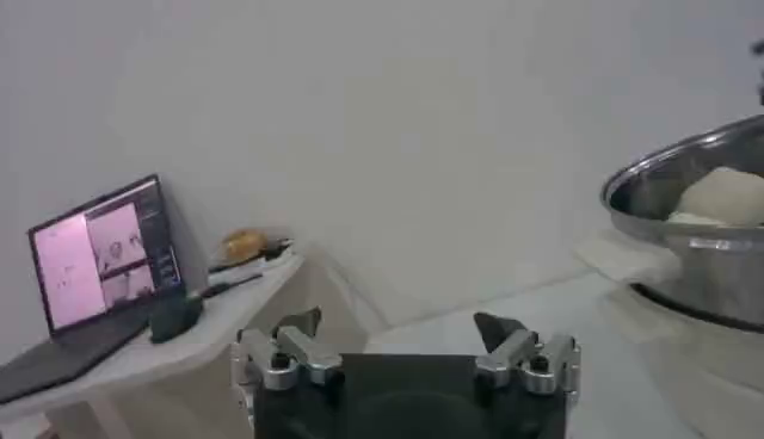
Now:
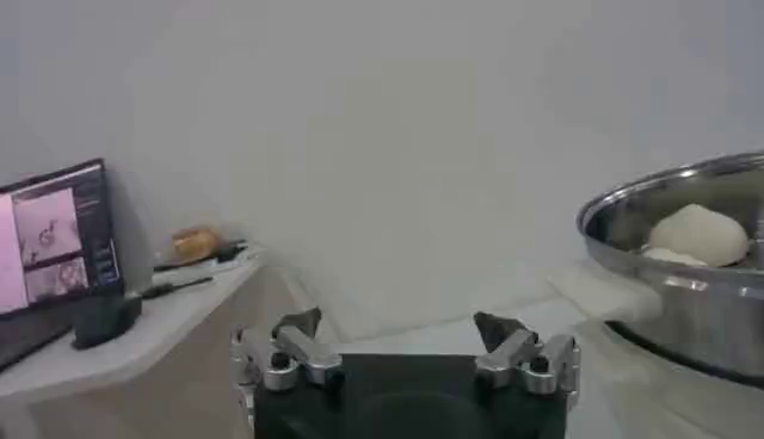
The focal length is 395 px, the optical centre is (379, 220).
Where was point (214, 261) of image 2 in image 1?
[262, 259]
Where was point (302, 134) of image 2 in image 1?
[333, 134]
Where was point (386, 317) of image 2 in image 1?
[426, 302]
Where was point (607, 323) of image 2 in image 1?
[632, 287]
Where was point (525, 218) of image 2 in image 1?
[556, 196]
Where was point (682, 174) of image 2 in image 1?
[706, 140]
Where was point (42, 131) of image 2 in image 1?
[104, 154]
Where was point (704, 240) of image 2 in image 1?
[733, 202]
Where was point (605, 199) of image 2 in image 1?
[629, 171]
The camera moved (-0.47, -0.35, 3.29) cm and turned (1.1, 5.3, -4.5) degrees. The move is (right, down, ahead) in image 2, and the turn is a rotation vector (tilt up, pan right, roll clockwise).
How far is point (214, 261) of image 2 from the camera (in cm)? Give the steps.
Same point in image 1: (262, 259)
Lens distortion: small
Corrected for the turn = (262, 259) rotated by (-1.1, -5.3, 4.5) degrees = (218, 257)
Shift in x = 218 - 214 = 4 px, too small to triangulate
Depth by eye: about 66.5 cm
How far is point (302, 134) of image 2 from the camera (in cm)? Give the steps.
Same point in image 1: (333, 134)
Lens distortion: small
Corrected for the turn = (333, 134) rotated by (-1.1, -5.3, 4.5) degrees = (302, 136)
Shift in y = 136 - 134 = 2 px, too small to triangulate
Depth by eye: about 67.9 cm
